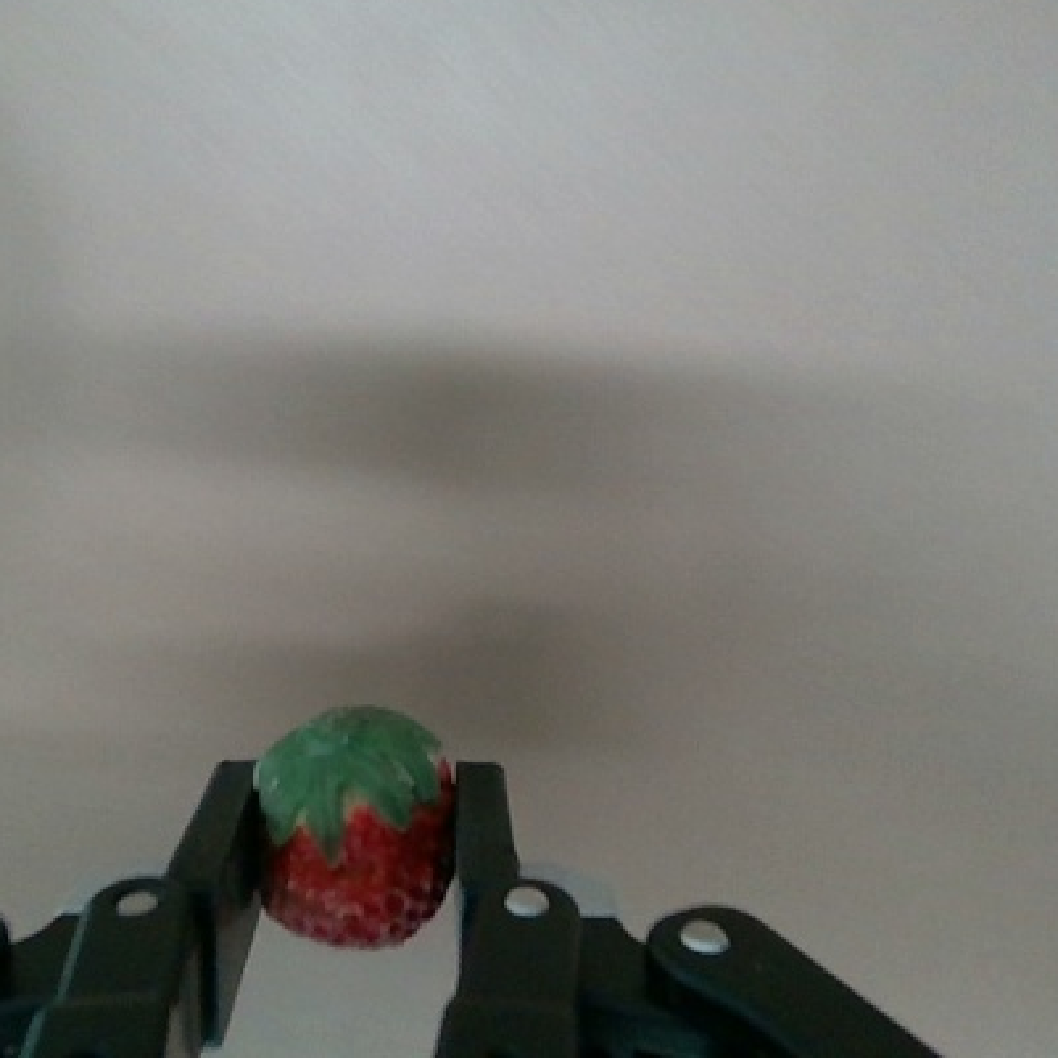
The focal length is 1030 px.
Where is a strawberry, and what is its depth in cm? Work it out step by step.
Position in the image: (354, 864)
Edge pixels: (354, 708), (354, 945)
Size in pixels = 945 - 708 = 237 px
True size: about 3.3 cm
Distance from the camera = focal length * true size / size in pixels = 1030 * 3.3 / 237 = 14.3 cm
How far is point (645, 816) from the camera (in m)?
0.277
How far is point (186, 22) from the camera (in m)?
0.238
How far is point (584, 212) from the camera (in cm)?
24.5
